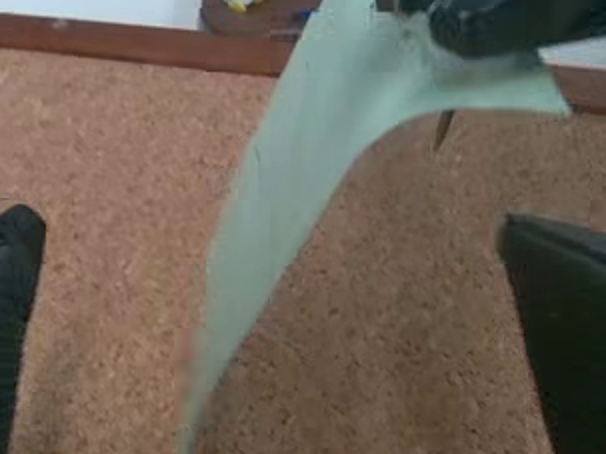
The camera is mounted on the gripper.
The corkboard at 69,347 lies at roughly 16.4 cm from the camera.
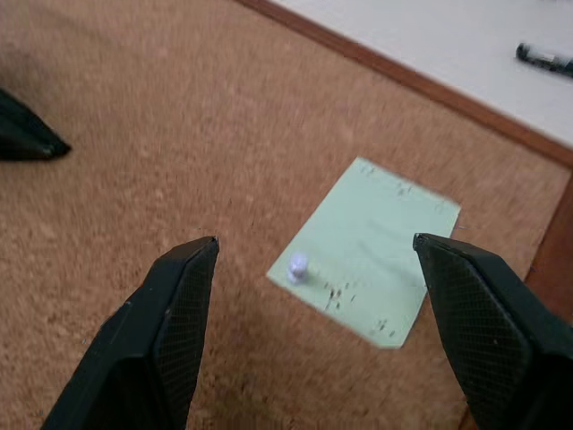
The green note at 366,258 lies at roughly 13.3 cm from the camera.
